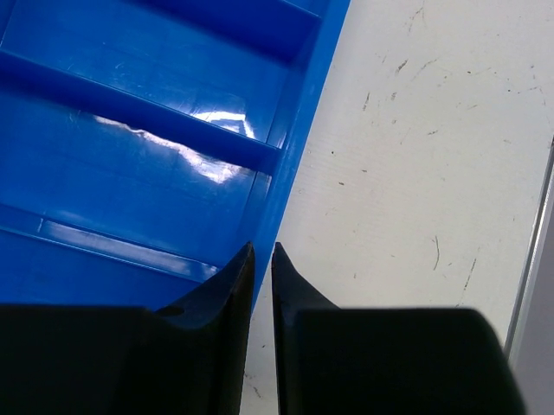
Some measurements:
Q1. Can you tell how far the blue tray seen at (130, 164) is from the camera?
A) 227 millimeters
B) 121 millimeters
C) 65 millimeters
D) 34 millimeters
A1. A

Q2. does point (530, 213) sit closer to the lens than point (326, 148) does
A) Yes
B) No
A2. B

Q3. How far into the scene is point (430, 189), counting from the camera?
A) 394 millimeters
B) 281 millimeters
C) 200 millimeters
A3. B

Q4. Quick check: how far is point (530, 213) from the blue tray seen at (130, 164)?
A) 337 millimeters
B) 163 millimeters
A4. A

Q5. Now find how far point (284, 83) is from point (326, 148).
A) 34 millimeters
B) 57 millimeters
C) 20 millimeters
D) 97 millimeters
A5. B

